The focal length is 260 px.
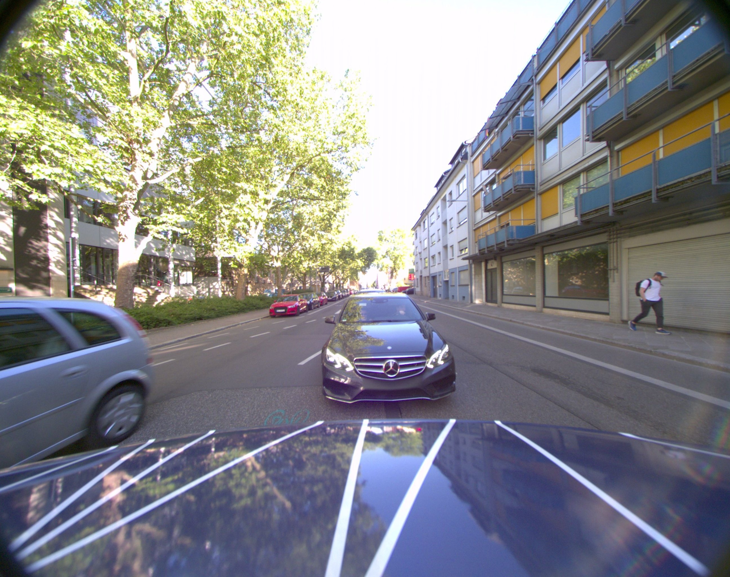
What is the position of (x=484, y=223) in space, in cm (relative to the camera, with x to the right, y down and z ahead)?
(866, -495, 1876)

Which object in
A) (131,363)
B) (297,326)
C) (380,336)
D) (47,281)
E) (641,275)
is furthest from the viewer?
(47,281)

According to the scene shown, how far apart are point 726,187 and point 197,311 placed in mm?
18651

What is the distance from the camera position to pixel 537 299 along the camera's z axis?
1316cm

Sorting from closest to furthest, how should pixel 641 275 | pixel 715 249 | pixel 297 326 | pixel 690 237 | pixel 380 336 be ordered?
pixel 380 336 < pixel 715 249 < pixel 690 237 < pixel 641 275 < pixel 297 326

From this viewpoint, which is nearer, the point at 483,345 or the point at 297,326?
the point at 483,345

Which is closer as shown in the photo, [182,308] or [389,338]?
[389,338]

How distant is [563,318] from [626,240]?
4088mm

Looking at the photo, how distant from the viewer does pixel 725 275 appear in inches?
248

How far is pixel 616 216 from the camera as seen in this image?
296 inches

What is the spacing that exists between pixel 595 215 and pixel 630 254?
1.95 metres

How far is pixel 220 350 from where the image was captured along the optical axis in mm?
7825

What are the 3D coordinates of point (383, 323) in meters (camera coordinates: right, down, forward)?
(0.37, 0.72, 5.67)

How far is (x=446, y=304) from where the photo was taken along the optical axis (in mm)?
23469

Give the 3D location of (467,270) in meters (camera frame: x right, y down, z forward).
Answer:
(8.98, -1.85, 22.82)

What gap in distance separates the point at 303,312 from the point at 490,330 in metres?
12.1

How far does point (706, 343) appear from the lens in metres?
6.49

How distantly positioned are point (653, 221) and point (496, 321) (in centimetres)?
637

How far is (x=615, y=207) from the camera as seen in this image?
754cm

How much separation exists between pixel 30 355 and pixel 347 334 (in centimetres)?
343

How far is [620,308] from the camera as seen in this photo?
8868 mm

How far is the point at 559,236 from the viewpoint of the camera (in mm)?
10761

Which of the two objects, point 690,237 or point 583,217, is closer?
point 690,237
